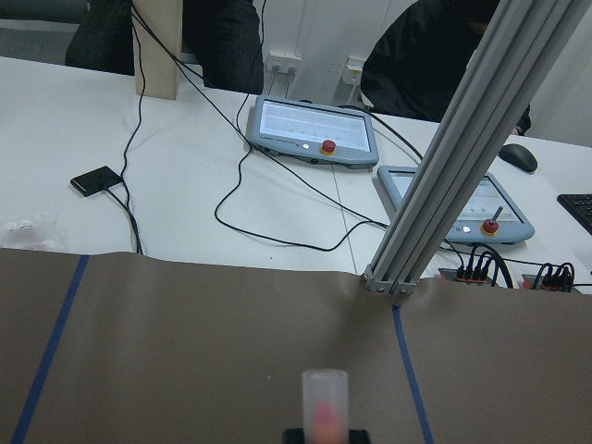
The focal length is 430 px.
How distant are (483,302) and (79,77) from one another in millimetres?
1002

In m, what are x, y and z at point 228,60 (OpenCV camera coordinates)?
(-0.186, -0.453, 1.190)

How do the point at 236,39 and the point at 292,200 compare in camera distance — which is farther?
the point at 236,39

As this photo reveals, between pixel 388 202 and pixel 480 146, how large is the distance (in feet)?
1.574

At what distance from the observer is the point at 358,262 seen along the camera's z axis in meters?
0.771

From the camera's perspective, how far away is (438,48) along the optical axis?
4.730 feet

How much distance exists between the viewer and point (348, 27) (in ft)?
7.314

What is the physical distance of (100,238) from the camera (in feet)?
2.271

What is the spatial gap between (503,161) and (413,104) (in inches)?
18.39

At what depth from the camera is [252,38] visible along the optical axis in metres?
1.241

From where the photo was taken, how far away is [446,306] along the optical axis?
594 mm

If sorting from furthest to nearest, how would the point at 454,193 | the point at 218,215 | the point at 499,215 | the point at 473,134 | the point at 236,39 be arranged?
1. the point at 236,39
2. the point at 499,215
3. the point at 218,215
4. the point at 454,193
5. the point at 473,134

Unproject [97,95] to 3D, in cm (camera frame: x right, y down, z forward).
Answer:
(-45.7, -29.5, 98.7)

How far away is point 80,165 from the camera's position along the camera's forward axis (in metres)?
0.807

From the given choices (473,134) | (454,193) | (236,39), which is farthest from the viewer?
(236,39)

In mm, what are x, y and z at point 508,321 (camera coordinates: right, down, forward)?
(296, 136, 599)

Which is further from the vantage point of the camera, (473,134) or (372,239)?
(372,239)

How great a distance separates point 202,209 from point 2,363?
42.0 cm

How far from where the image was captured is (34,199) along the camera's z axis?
0.722m

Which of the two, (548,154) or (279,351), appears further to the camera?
(548,154)

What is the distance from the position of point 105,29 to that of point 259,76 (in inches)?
16.55

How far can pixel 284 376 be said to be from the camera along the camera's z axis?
473 millimetres

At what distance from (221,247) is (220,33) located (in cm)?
74.9
